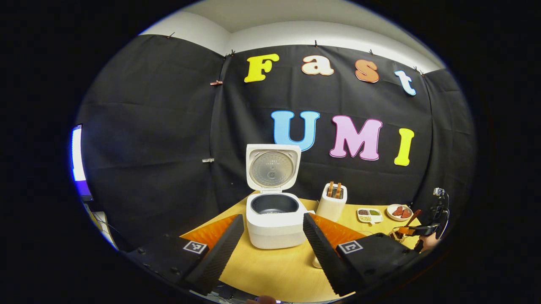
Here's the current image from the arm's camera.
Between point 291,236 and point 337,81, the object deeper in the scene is point 337,81.
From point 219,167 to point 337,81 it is 1180 millimetres.
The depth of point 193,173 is 889 millimetres.
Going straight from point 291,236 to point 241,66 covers 1351 millimetres.
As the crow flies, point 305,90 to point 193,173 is 1052 millimetres.
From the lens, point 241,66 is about 929 millimetres away.
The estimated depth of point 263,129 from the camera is 946 millimetres.
